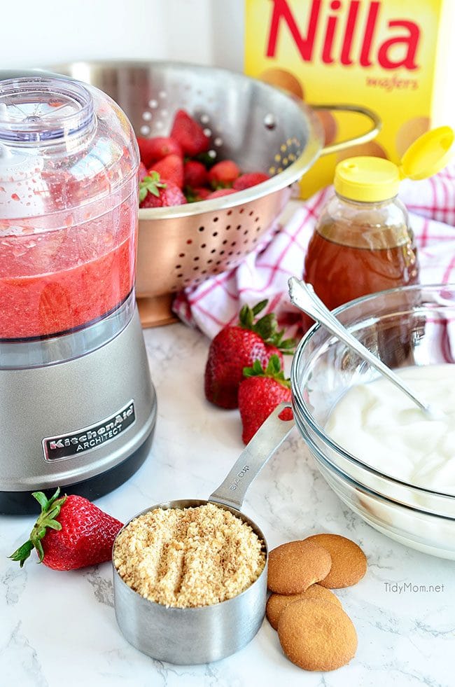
Input: Please compare the fresh strawberry near (70, 533) and the honey jar and say which is nearer to the camera.
Output: fresh strawberry
Input: Estimate the physical length of the honey jar from the picture. Measure in meters.
Output: 0.128
Input: 0.1 m of clearance, enough for the honey jar? Write 1 for yes and 0 for no.
Output: 1
Input: Looking at the copper colander, how wide is it, in meters?
Output: 0.226
